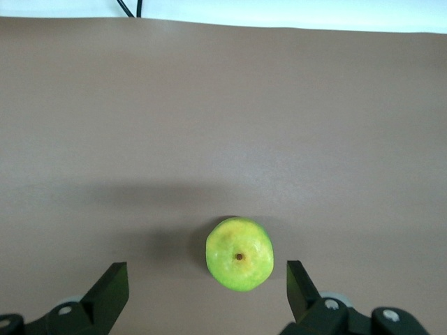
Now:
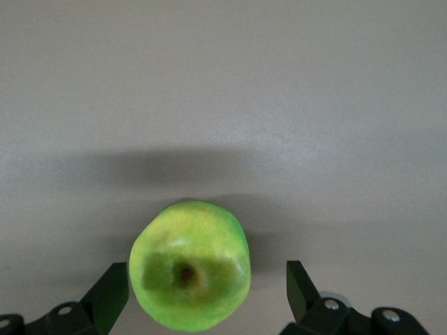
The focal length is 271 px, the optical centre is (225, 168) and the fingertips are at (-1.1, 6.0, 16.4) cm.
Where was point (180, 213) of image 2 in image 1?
[237, 222]
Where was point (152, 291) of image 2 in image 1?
[221, 264]
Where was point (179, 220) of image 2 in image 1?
[237, 225]
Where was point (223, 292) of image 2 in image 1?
[260, 267]
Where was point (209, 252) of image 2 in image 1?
[254, 244]
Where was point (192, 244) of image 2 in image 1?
[245, 239]
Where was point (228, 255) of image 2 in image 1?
[263, 246]
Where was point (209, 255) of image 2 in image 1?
[254, 245]
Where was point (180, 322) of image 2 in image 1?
[235, 282]
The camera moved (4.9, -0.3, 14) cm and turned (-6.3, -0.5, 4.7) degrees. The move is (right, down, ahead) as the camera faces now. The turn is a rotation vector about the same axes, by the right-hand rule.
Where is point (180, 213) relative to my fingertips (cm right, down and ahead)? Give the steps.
In image 1: (237, 222)
Lens distortion: small
Corrected for the turn = (237, 222) rotated by (6.3, 0.5, -4.7) degrees = (242, 190)
Disparity in x = 242 - 180 = 62 px
Pixels from centre = 242 - 225 = 17 px
Depth = (focal length · move right - pixels from centre · move ahead) / disparity = (271 · 4.9 - 17 · 14) / 62 = (1327.9 - 238) / 62 = 1089.9 / 62 = 17.6 cm
Right of the camera = (x - centre x) · depth / focal length = (180 - 225) · 17.6 / 271 = -2.9 cm
Down from the camera = (y - centre y) · depth / focal length = (213 - 168) · 17.6 / 271 = 2.9 cm
From the fingertips = (right, down, depth) - fingertips = (-2.9, 2.9, 17.6) - (-1.1, 6.0, 16.4) = (-1.8, -3.1, 1.2) cm
Would the fingertips close on that exact spot? no
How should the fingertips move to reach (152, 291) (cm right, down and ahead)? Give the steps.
In image 1: (221, 264)
Lens distortion: small
Corrected for the turn = (221, 264) rotated by (6.3, 0.5, -4.7) degrees = (230, 232)
Disparity in x = 230 - 152 = 78 px
Pixels from centre = 230 - 225 = 5 px
Depth = (focal length · move right - pixels from centre · move ahead) / disparity = (271 · 4.9 - 5 · 14) / 78 = (1327.9 - 70) / 78 = 1257.9 / 78 = 16.1 cm
Right of the camera = (x - centre x) · depth / focal length = (152 - 225) · 16.1 / 271 = -4.3 cm
Down from the camera = (y - centre y) · depth / focal length = (291 - 168) · 16.1 / 271 = 7.3 cm
From the fingertips = (right, down, depth) - fingertips = (-4.3, 7.3, 16.1) - (-1.1, 6.0, 16.4) = (-3.2, 1.3, -0.3) cm
Would the fingertips close on that exact spot? maybe
